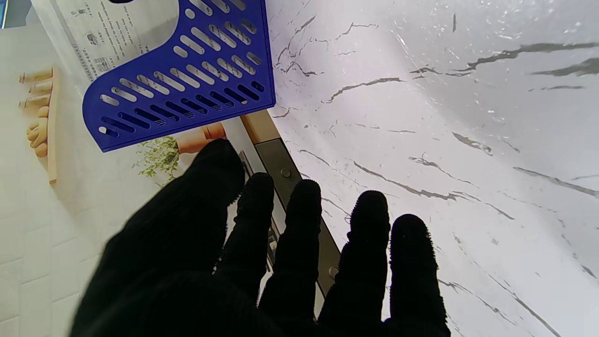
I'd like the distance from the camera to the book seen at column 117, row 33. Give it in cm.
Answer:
approx. 36.7 cm
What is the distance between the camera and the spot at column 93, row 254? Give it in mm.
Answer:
approx. 534 mm
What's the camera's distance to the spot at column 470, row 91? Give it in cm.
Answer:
approx. 14.8 cm
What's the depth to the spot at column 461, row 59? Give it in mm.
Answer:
approx. 146 mm
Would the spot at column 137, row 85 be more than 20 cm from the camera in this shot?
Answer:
yep
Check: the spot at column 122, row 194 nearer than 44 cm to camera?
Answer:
nope
